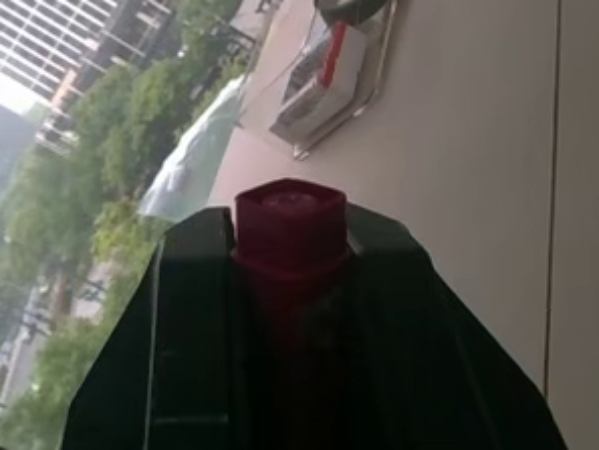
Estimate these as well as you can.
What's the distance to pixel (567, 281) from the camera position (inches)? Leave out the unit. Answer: 10.6
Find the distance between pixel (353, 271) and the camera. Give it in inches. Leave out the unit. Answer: 3.1
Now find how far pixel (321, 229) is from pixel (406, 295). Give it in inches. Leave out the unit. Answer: 0.4
